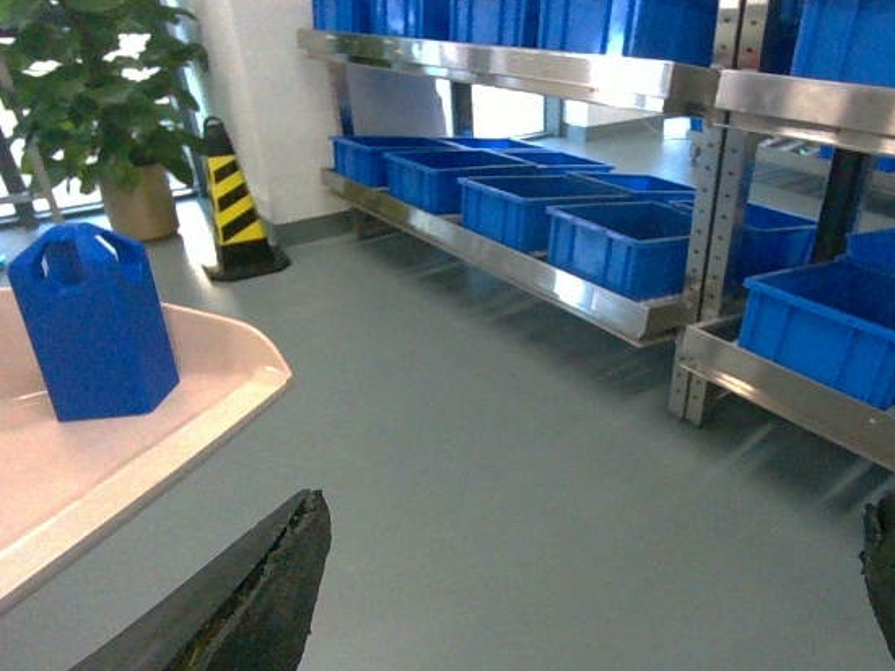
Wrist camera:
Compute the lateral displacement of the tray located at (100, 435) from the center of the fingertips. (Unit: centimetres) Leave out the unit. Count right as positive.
-20.6
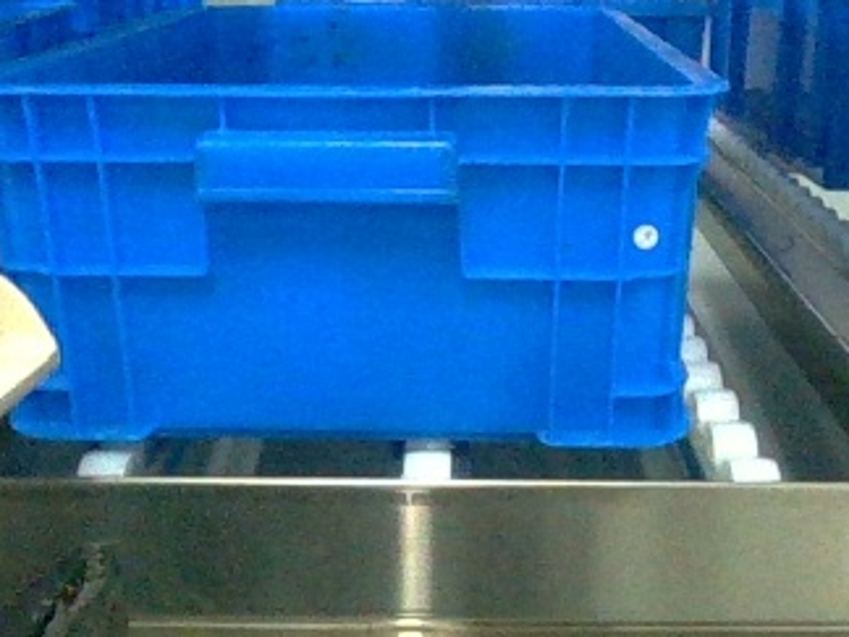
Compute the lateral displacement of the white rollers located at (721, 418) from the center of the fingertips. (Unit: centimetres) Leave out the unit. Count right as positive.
11.2
